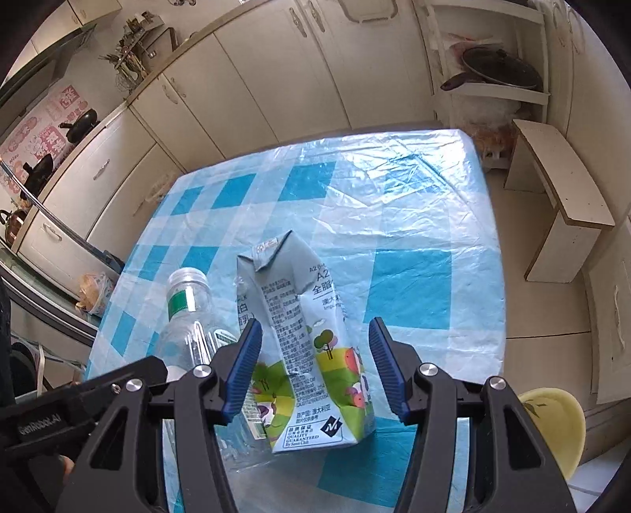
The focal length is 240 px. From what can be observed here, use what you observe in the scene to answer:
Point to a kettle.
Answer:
(14, 225)

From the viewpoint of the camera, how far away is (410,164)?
0.666 ft

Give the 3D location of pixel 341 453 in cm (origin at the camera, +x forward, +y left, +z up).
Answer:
(10.8, -1.5, -10.8)

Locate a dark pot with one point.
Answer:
(81, 124)

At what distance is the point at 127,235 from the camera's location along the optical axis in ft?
3.381

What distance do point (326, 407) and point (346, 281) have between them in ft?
0.299

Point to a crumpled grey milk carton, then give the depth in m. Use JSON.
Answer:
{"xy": [304, 339], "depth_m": 0.120}

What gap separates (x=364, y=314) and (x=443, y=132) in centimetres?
21.4

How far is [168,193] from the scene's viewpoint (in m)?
0.392

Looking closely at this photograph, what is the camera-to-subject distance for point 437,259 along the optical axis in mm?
150

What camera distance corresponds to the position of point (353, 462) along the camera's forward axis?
0.336 feet

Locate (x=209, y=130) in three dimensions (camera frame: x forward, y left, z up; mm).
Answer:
(1044, 559, 701)

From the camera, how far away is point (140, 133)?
996 mm

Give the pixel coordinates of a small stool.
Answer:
(560, 197)

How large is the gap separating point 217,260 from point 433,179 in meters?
0.221

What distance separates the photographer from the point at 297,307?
131 millimetres

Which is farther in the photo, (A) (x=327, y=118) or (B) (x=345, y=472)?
(A) (x=327, y=118)

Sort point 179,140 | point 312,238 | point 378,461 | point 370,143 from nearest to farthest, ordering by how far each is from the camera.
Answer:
point 378,461, point 312,238, point 370,143, point 179,140

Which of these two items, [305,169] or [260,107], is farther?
[260,107]

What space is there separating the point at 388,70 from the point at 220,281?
34.97 inches

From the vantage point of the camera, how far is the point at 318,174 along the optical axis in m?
0.245
